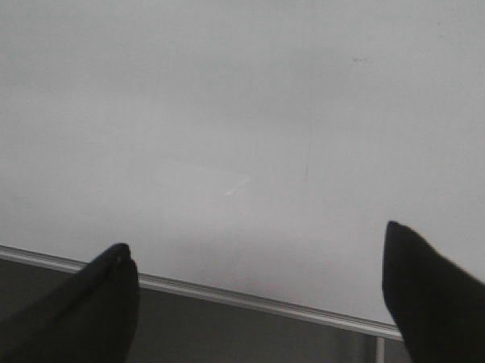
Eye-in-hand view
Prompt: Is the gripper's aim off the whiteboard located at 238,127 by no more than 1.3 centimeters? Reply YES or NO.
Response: NO

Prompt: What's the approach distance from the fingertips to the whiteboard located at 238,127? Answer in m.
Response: 0.206 meters

